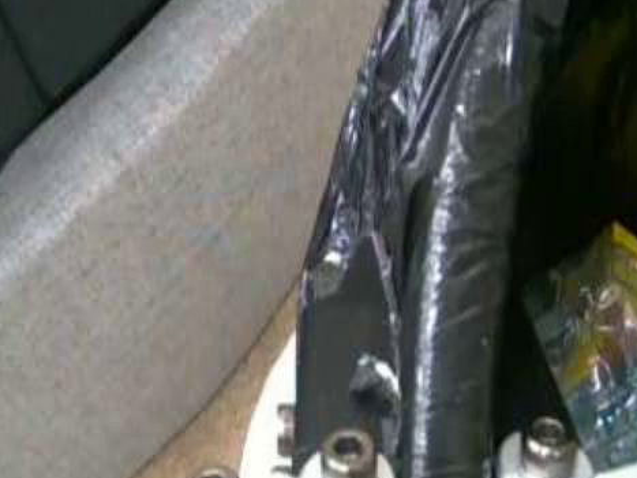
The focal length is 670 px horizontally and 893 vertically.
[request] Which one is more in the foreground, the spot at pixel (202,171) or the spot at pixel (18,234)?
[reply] the spot at pixel (18,234)
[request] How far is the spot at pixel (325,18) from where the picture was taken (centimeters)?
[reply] approximately 40.7 centimeters
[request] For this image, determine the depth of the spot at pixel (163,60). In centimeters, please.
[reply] approximately 34.1 centimeters
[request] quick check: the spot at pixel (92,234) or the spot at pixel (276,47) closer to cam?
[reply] the spot at pixel (92,234)
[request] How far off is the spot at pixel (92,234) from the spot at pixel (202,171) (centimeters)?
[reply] approximately 6.7 centimeters
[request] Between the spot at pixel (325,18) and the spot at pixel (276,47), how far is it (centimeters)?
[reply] approximately 4.5 centimeters
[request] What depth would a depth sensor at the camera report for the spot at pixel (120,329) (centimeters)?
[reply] approximately 36.1 centimeters
